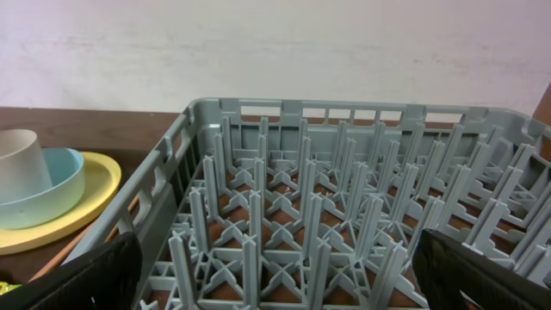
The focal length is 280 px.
Input: Where in the image do you see a light blue bowl, and how far from the camera (in cm)? Write absent for anything that's not in the picture.
Output: column 52, row 194, 31 centimeters
Input: Can you see a white cup? (Y/N)
Output: Y
Input: At which pixel can you see the yellow plate, and how far away, in cm? Write absent for anything that's not in the picture.
Output: column 95, row 184, 38 centimeters
Input: Which of the spot at column 188, row 286 or the spot at column 225, row 170 is the shorter distance from the camera?
Output: the spot at column 188, row 286
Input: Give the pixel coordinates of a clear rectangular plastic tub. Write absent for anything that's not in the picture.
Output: absent
